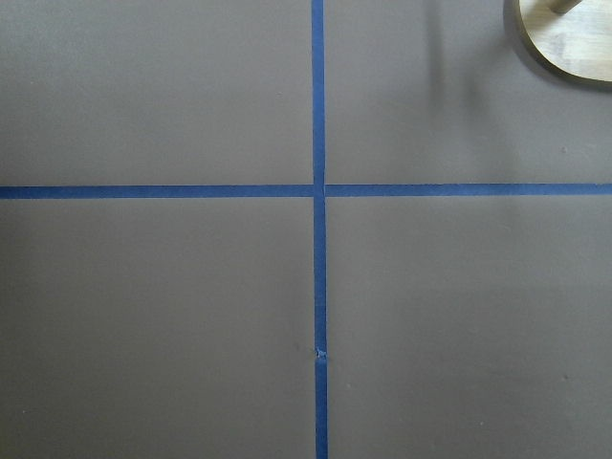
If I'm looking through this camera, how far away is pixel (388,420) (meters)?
about 0.36 m
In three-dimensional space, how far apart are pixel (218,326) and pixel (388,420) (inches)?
about 6 in
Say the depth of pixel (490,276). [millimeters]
about 368 mm
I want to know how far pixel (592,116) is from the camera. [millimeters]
about 372 mm
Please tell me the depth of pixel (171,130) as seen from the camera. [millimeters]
about 355 mm
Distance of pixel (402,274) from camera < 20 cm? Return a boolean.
false
